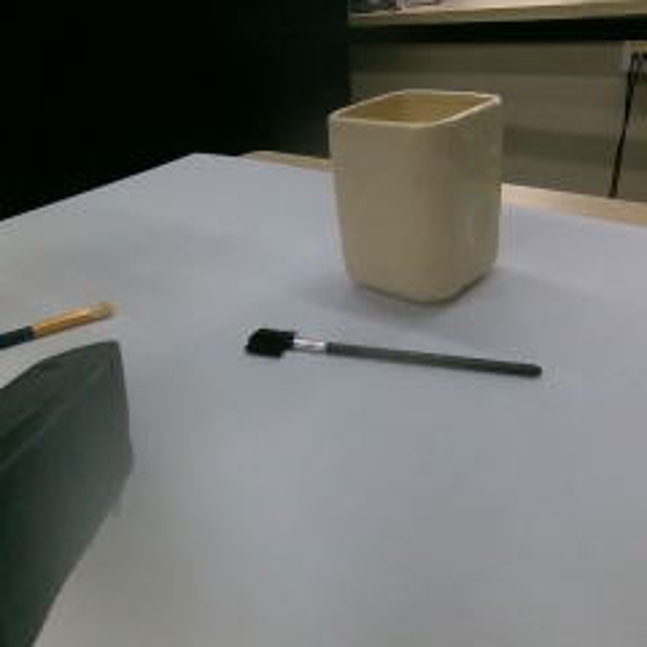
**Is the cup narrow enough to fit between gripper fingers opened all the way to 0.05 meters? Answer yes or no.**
no

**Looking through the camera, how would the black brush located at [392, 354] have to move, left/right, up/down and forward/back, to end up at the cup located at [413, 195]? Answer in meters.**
0.012 to the right, then 0.086 up, then 0.002 forward

